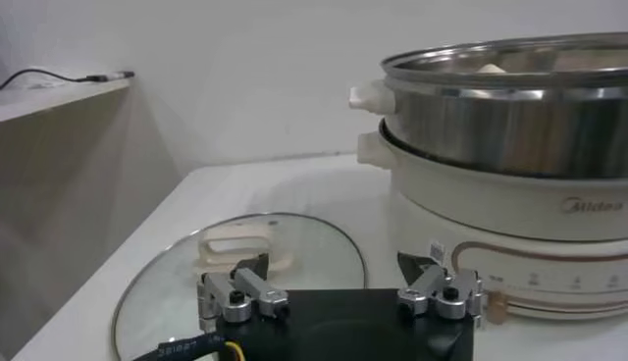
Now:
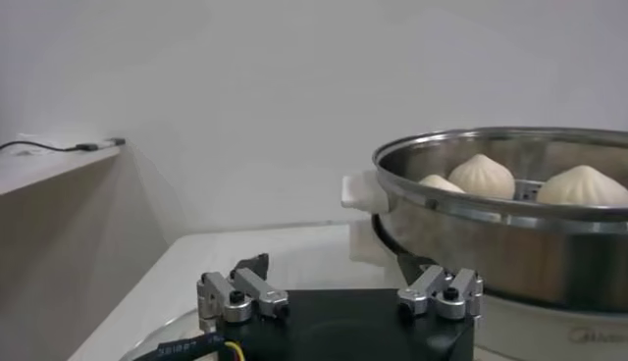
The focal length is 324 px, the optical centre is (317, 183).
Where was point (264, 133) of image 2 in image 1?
[271, 63]
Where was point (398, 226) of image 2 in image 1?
[405, 123]
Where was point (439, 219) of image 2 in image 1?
[445, 105]
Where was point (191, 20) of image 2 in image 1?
out of view
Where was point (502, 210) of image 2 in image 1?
[508, 86]
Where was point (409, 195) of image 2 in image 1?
[416, 88]
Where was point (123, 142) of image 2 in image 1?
[132, 75]
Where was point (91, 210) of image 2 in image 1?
[106, 146]
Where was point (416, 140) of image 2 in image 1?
[425, 55]
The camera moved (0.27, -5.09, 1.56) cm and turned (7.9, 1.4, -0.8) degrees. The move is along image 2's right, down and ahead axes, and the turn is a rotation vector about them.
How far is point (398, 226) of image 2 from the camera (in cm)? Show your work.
Same point in image 1: (405, 123)
Lens distortion: small
With the camera's turn undone = (405, 123) rotated by (-7.9, -1.4, 0.8) degrees = (396, 170)
Shift in y = 170 - 226 = -56 px
Pixels from centre = 170 - 183 = -13 px
Depth = (focal length * move down - pixels from centre * move ahead) / shift = (324 * (-5.09) - (-13) * 1.56) / (-56) = (-1649.16 - (-20.28)) / (-56) = -1628.88 / (-56) = 29.1 cm
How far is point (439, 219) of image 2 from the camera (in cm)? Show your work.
Same point in image 1: (445, 105)
Lens distortion: small
With the camera's turn undone = (445, 105) rotated by (-7.9, -1.4, 0.8) degrees = (434, 153)
Shift in y = 153 - 219 = -66 px
Pixels from centre = 153 - 183 = -30 px
Depth = (focal length * move down - pixels from centre * move ahead) / shift = (324 * (-5.09) - (-30) * 1.56) / (-66) = (-1649.16 - (-46.8)) / (-66) = -1602.36 / (-66) = 24.3 cm
